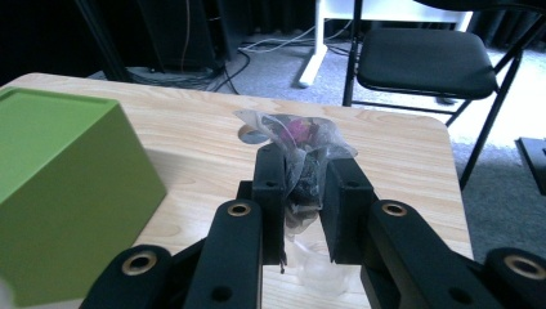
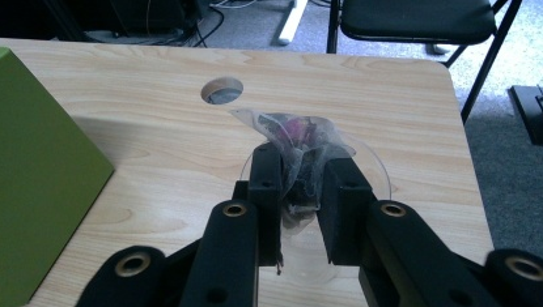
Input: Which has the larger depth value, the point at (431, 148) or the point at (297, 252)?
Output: the point at (431, 148)
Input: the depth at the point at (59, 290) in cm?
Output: 20.4 centimetres
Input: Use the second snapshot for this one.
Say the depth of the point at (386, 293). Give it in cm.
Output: 6.7 centimetres
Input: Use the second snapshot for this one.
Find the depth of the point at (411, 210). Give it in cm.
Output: 7.1 centimetres
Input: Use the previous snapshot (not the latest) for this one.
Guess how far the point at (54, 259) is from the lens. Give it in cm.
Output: 20.2 centimetres
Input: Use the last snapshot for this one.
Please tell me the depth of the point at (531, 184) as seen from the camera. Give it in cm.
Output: 88.0 centimetres
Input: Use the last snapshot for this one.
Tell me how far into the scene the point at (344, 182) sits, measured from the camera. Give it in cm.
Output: 7.9 centimetres
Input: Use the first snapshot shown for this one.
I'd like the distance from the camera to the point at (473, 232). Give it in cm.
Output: 90.1 centimetres
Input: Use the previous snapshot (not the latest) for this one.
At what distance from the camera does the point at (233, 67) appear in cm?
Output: 182.8 centimetres
